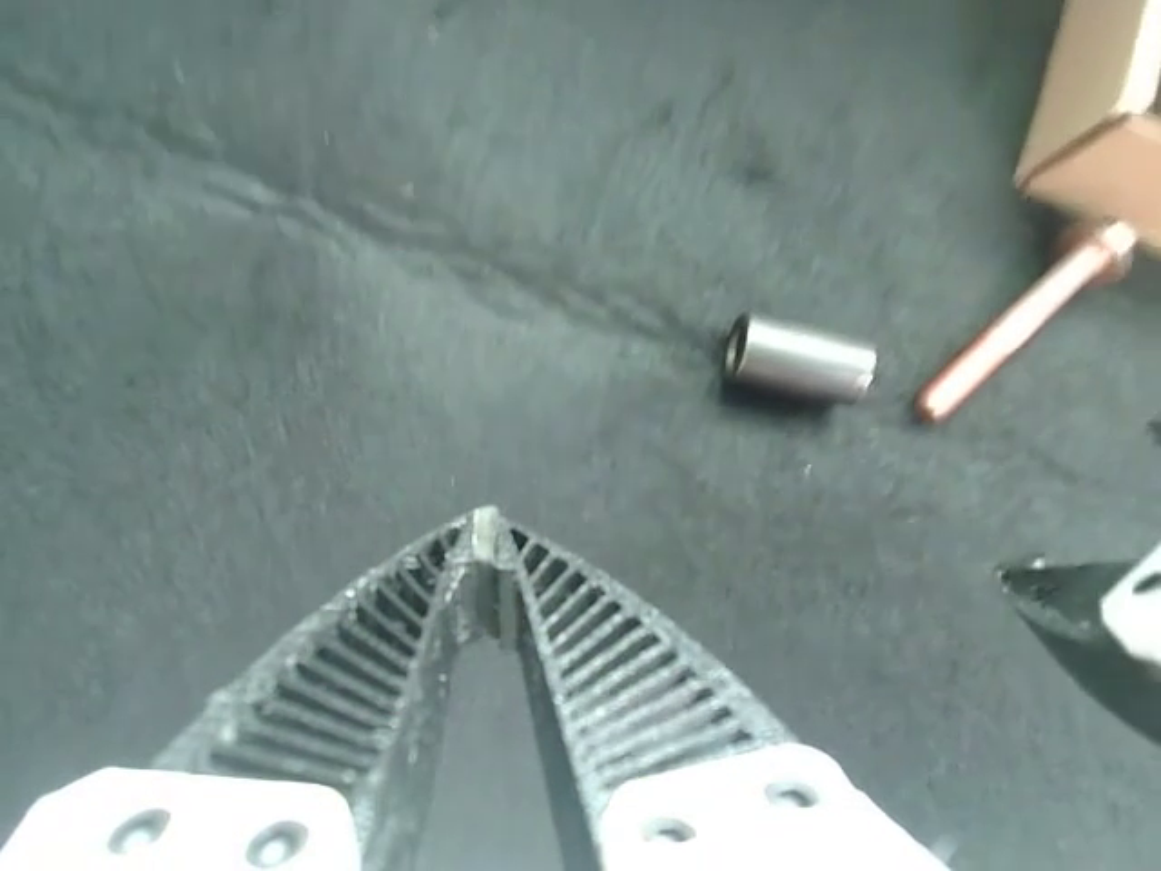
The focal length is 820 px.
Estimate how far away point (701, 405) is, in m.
0.208
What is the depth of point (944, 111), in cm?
23.0
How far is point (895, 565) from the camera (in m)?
0.209
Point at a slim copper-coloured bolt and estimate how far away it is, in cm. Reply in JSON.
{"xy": [1016, 345], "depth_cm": 21.1}
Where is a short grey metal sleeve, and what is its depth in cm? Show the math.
Position in the image: (799, 356)
Endpoints: (726, 346), (873, 380)
Apparent size = √((873 − 726)² + (380 − 346)²) = 151 px
Physical size ≈ 3.6 cm
Depth = focal length × physical size ÷ apparent size = 820 × 3.6 ÷ 151 = 19.5 cm
